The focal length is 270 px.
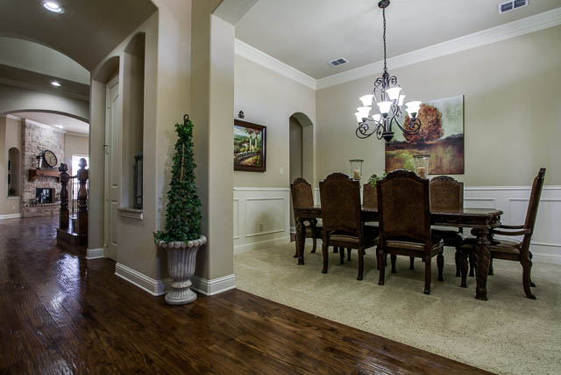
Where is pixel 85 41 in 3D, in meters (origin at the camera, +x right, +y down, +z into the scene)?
(-2.31, -1.72, 3.21)

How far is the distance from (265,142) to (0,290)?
358 cm

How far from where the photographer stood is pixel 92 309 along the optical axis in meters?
2.03

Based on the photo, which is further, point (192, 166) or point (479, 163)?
point (479, 163)

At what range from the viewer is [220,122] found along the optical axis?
7.94 feet

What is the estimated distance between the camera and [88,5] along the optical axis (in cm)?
260

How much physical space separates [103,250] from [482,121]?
5664 millimetres

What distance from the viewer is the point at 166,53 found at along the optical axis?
2420 mm

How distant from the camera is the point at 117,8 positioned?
8.33ft

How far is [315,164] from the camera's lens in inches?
226

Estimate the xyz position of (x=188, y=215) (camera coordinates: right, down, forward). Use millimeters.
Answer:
(-753, 228, 2211)

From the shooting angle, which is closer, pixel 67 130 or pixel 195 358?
pixel 195 358

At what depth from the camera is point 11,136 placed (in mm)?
8664

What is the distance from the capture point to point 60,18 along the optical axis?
2.86 meters

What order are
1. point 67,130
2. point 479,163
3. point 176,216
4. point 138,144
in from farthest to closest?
1. point 67,130
2. point 479,163
3. point 138,144
4. point 176,216

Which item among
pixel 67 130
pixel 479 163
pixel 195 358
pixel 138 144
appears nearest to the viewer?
pixel 195 358

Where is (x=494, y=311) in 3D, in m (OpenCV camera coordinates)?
(1.63, 0.94, 2.06)

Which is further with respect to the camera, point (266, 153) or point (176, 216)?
point (266, 153)

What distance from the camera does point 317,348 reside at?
1.54 meters

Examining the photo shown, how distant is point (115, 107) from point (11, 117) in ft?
27.1

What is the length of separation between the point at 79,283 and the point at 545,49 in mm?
6158

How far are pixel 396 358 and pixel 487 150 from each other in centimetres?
371

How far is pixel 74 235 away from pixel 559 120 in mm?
7196
